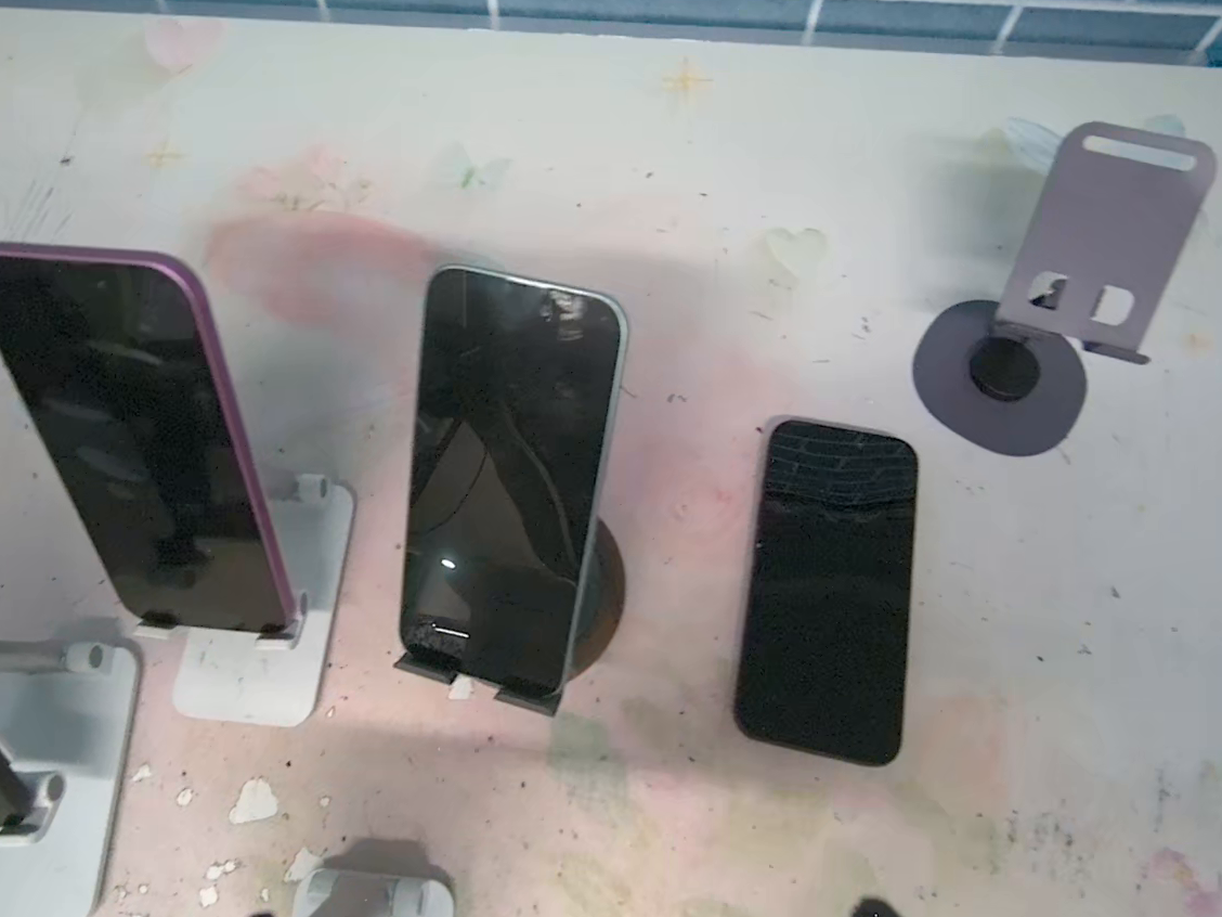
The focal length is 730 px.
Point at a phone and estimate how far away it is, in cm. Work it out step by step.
Pixel: (824, 633)
Endpoints: (814, 753), (851, 430)
Size in pixels = sqrt((851 - 814)^2 + (753 - 430)^2) = 325 px
Real size: about 14.8 cm
Distance = focal length * real size / size in pixels = 730 * 14.8 / 325 = 33.2 cm
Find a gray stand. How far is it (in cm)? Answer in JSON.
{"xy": [52, 696], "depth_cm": 34.1}
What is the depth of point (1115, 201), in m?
0.308
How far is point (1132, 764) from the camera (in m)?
0.317
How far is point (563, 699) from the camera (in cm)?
33.7
